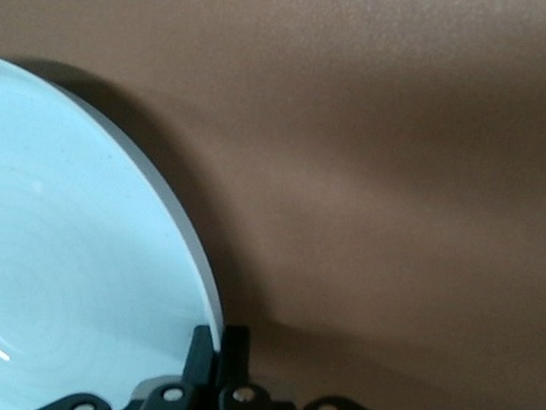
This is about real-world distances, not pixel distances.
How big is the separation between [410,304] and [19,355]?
0.15 meters

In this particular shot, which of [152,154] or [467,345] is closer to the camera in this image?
[467,345]

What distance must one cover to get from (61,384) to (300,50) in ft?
0.49

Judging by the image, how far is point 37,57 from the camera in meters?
0.17

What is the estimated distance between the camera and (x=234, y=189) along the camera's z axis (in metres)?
0.15

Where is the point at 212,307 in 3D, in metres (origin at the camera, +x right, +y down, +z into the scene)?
(-0.017, 0.029, 0.148)

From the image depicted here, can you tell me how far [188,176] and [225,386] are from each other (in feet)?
0.21

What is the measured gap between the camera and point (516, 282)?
13.3cm

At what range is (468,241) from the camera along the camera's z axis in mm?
134

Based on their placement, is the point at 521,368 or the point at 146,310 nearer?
the point at 521,368

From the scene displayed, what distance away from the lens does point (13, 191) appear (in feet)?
0.56

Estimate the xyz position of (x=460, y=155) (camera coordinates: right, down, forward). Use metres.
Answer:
(0.047, -0.013, 0.129)

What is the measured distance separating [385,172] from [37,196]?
113 mm

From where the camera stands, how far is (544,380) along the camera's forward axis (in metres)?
0.14

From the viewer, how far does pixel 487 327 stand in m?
0.14

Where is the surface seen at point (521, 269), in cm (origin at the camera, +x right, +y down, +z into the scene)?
(6.2, 1.6, 13.1)

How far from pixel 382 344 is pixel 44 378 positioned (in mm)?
127

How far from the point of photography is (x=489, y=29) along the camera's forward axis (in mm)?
118

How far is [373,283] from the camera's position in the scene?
147 millimetres

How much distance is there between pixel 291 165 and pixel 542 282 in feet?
0.23
